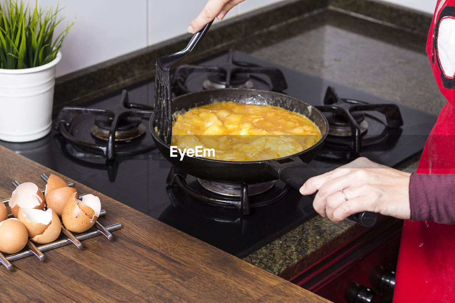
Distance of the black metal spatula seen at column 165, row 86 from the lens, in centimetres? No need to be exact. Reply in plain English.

Seen from the camera, the black metal spatula seen at column 165, row 86 lies at a depth of 114 cm.

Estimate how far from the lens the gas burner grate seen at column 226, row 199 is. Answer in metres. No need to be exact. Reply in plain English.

The gas burner grate seen at column 226, row 199 sits 1.17 m from the camera.

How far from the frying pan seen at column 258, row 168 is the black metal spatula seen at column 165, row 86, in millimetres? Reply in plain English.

The segment joining the black metal spatula seen at column 165, row 86 and the frying pan seen at column 258, row 168 has a length of 187 mm.

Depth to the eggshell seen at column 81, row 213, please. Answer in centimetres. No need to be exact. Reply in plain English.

From where the picture was taken, the eggshell seen at column 81, row 213 is about 102 cm away.

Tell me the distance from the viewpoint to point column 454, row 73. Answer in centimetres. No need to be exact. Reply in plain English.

Relative to the camera, point column 454, row 73 sits at a depth of 107 cm.

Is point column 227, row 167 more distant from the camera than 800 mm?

Yes.

